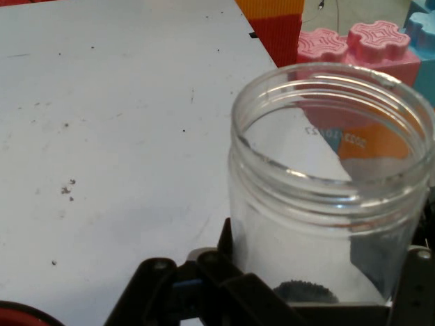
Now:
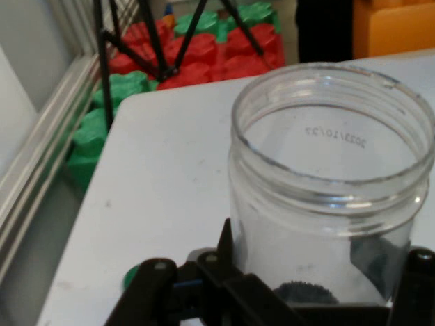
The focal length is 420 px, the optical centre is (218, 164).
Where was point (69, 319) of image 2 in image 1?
out of view
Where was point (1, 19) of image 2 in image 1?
out of view
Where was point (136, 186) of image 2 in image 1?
out of view
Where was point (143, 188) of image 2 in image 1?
out of view
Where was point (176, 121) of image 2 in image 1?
out of view
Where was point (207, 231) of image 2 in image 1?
out of view
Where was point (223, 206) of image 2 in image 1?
out of view
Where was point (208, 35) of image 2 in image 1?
out of view
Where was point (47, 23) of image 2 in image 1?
out of view
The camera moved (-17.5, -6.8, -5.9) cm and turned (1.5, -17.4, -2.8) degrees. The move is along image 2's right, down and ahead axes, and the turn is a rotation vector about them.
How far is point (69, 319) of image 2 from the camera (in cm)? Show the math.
Same point in image 1: out of view, so can't triangulate
Depth by eye ≈ 45.1 cm
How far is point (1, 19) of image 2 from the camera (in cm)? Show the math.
Same point in image 1: out of view, so can't triangulate
Depth by eye ≈ 78.9 cm
